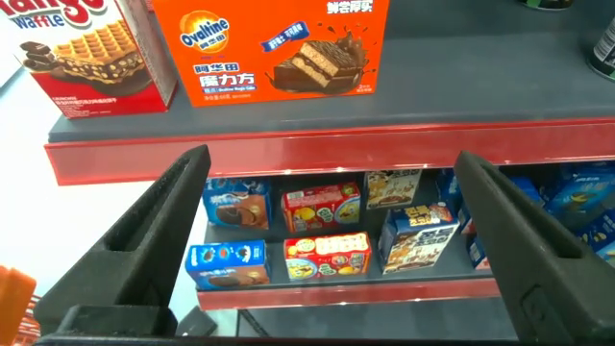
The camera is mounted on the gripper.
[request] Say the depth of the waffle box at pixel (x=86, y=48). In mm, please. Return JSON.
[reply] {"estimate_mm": 234}
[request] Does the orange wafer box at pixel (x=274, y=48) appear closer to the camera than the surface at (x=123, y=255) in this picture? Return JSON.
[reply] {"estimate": false}
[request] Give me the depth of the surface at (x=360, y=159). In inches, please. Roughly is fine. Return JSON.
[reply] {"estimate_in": 11}
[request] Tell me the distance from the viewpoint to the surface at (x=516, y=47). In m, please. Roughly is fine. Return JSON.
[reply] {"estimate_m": 0.35}
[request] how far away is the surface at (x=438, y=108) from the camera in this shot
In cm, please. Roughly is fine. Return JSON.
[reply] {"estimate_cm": 28}
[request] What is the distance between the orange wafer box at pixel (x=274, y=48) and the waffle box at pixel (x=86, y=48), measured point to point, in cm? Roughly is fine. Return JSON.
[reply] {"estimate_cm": 14}
